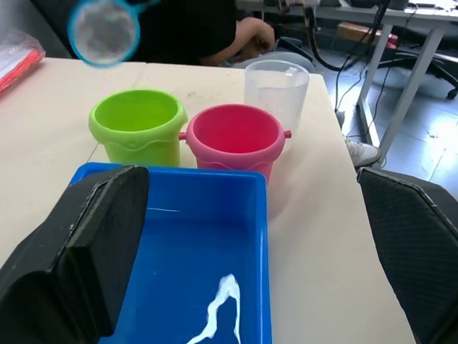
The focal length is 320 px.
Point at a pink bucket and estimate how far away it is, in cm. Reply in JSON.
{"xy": [230, 136], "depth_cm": 41.4}
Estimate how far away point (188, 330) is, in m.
0.267
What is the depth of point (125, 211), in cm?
7.8
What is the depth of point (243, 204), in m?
0.338
